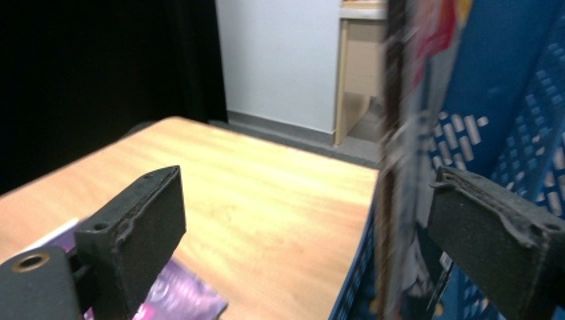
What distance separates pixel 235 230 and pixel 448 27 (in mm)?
285

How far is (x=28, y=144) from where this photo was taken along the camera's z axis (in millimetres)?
1188

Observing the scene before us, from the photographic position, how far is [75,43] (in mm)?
1209

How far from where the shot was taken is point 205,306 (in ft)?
0.827

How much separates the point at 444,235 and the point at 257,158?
0.399 m

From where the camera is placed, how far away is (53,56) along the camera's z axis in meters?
1.162

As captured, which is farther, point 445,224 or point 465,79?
point 465,79

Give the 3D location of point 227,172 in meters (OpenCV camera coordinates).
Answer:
(-0.082, 0.019, 0.441)

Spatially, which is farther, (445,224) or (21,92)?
(21,92)

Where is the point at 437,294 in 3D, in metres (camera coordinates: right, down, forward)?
(0.136, 0.117, 0.251)

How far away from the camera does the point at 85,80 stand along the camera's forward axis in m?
1.297

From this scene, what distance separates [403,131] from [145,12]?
1664 mm

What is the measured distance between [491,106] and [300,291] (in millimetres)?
239

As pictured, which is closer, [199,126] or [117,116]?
[199,126]

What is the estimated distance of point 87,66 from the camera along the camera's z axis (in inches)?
50.38

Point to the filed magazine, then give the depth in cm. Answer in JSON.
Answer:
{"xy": [400, 146], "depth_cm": 9.0}

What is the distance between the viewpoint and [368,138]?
67.49 inches

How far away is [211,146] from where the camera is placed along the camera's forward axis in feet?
1.678

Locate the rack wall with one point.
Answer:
[520, 134]
